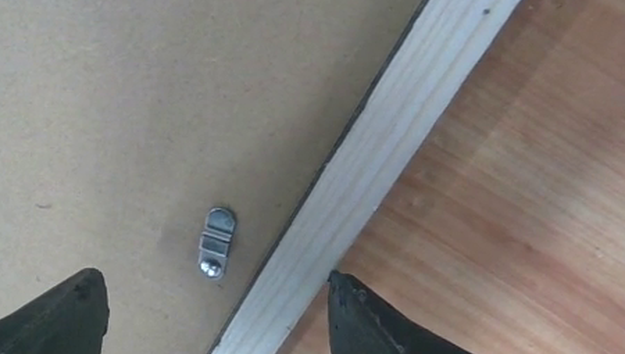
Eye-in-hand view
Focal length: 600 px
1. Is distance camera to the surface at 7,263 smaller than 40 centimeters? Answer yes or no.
yes
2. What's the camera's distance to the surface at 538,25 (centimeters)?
around 14.3 centimeters
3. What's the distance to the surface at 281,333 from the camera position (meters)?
around 0.182 meters
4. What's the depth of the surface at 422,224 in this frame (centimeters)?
around 16.5 centimeters
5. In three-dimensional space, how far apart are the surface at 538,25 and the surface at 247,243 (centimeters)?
around 9.3 centimeters
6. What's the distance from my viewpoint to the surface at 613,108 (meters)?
around 0.147 meters
